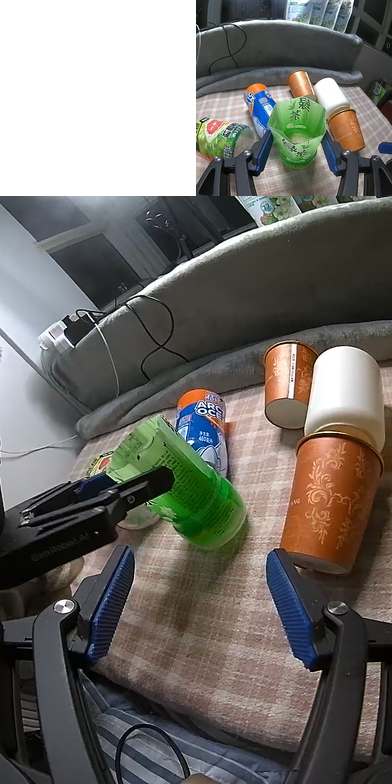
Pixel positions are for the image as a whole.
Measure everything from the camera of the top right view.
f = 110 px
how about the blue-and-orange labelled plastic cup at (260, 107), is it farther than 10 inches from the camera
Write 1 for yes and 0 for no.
0
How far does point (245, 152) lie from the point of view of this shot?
2.9 inches
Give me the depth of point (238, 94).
11.5 inches
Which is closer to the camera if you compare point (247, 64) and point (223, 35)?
point (223, 35)
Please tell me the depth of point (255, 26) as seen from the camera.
9.3 inches
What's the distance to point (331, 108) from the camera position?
8.9 inches
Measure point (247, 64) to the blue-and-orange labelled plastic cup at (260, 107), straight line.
7.6 inches
